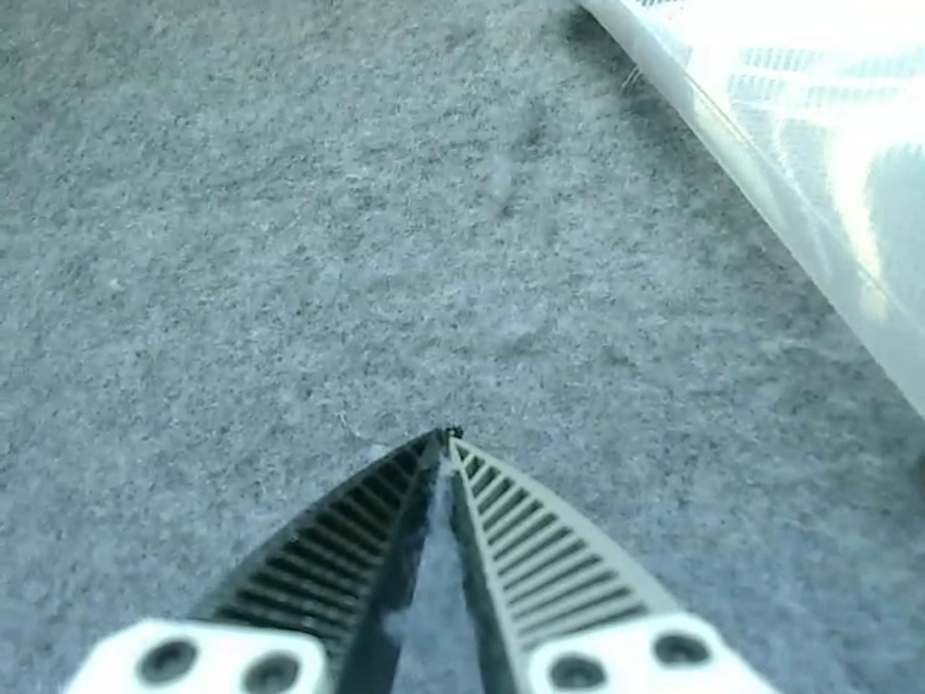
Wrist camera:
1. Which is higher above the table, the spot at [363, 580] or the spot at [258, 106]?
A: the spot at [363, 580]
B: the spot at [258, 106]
A: the spot at [363, 580]
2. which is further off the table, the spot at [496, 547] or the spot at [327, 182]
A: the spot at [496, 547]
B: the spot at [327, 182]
A: the spot at [496, 547]
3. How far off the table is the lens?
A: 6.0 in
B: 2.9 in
A: 6.0 in
